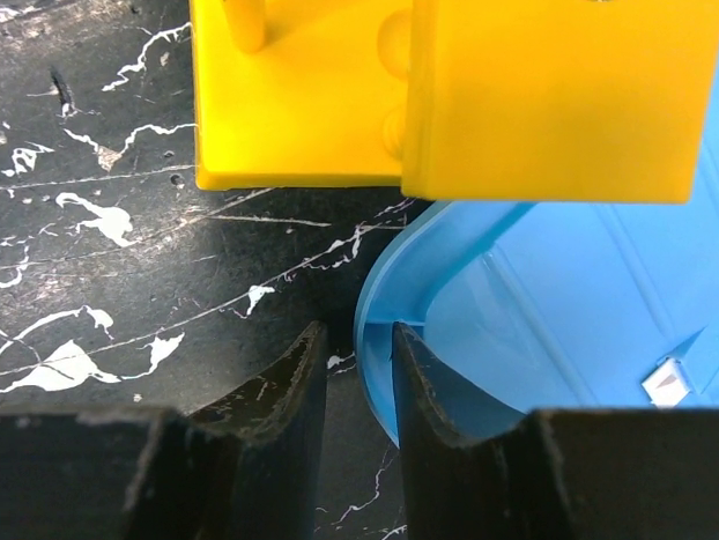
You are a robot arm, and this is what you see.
Distance of the point at (279, 224) from the lens in m? Answer: 0.141
How far is the point at (635, 244) from where the picture was taken in m? Answer: 0.160
quick q: the point at (532, 28) farther from cam than the point at (457, 345)? Answer: No.
